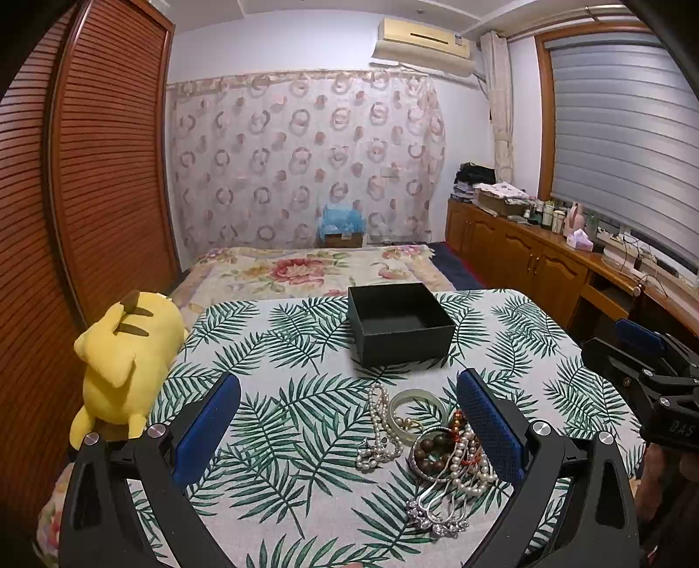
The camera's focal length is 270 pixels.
the depth at the point at x=460, y=490?
1. 19.2 centimetres
2. 37.9 centimetres
3. 9.7 centimetres
=> 1.
i need the depth for the point at x=316, y=361
1. 51.2 centimetres
2. 36.2 centimetres
=> 2.
Of the point at x=554, y=230 and the point at x=285, y=143, which is a longer way from the camera?
1. the point at x=285, y=143
2. the point at x=554, y=230
=> 1.
Quick one: depth of the point at x=316, y=386?
1. 32.0 centimetres
2. 49.9 centimetres
3. 20.5 centimetres
=> 1.
Compute the norm of the vector from the point at x=316, y=386 to the point at x=245, y=269.
1. 109.6 centimetres
2. 38.3 centimetres
3. 64.8 centimetres
=> 1.
which is nearer, the point at x=245, y=269 or the point at x=554, y=386
1. the point at x=245, y=269
2. the point at x=554, y=386
=> 2.
